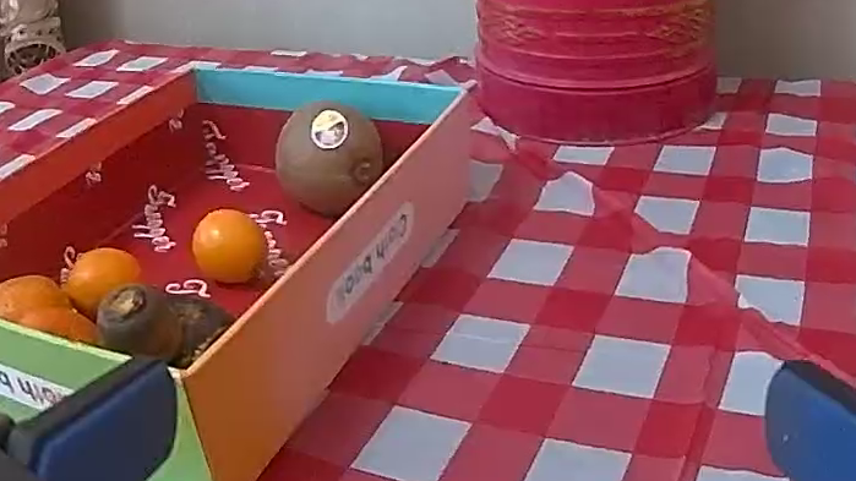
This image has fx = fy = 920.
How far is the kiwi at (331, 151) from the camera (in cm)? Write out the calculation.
Physical size ≈ 5.4 cm
Opposite edges: (305, 205), (353, 108)
Size in the image = sqrt((353 - 305)^2 + (205 - 108)^2) = 108 px
Depth = focal length * physical size / size in the image = 920 * 5.4 / 108 = 46.0 cm
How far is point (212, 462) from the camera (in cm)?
26.7
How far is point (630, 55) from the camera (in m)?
0.52
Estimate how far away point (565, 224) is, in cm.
44.8
